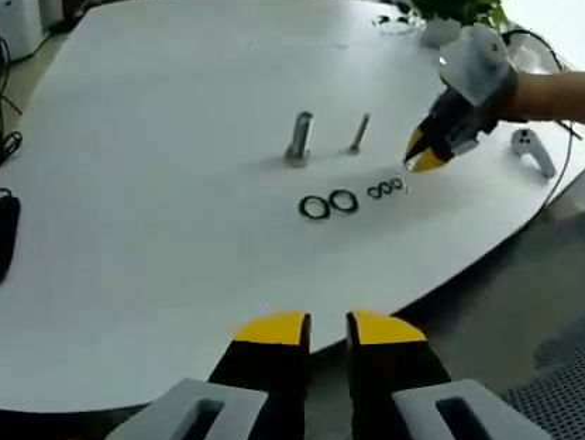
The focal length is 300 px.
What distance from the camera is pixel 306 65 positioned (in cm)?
54.1

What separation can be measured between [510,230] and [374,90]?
1.177 ft

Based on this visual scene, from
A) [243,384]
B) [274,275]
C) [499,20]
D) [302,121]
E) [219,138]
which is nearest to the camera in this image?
[243,384]

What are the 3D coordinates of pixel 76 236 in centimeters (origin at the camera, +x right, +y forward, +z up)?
(-23.4, 26.2, -2.6)

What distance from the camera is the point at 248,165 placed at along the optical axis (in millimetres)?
356

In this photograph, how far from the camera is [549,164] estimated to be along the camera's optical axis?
17.08 inches

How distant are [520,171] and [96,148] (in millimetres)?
719

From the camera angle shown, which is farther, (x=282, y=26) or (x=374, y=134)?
(x=282, y=26)

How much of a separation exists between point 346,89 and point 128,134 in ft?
1.25

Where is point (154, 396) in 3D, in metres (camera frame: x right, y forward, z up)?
(-0.115, 0.195, -0.148)

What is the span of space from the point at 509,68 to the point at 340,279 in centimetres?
27.2

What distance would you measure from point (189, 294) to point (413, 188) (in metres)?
0.30

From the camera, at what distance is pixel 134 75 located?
44.7 cm

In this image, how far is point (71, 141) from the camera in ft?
1.09

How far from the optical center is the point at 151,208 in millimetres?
300

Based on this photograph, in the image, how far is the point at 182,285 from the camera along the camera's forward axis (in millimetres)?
258

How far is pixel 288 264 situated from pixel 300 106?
274mm

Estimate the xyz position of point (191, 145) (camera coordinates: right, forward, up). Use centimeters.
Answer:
(-13.3, 36.3, 9.2)

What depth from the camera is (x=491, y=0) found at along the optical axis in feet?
2.00

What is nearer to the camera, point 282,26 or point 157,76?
point 157,76

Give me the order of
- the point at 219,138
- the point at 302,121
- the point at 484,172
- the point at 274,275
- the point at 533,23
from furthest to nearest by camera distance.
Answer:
the point at 533,23, the point at 484,172, the point at 219,138, the point at 302,121, the point at 274,275

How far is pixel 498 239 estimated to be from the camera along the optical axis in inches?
13.33
